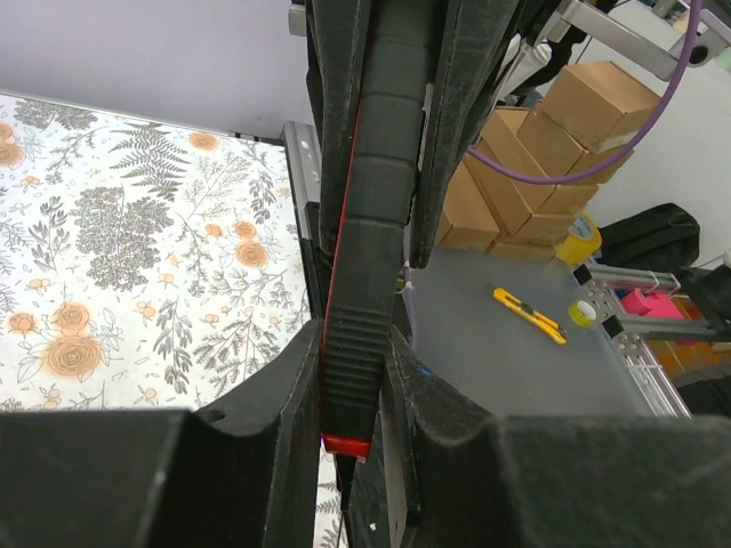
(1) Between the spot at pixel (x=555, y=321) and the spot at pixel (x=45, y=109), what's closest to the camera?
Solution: the spot at pixel (x=45, y=109)
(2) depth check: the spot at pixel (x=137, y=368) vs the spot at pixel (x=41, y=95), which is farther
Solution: the spot at pixel (x=41, y=95)
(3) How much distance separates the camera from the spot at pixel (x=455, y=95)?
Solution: 0.114 metres
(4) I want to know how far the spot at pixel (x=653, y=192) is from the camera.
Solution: 2.178 metres
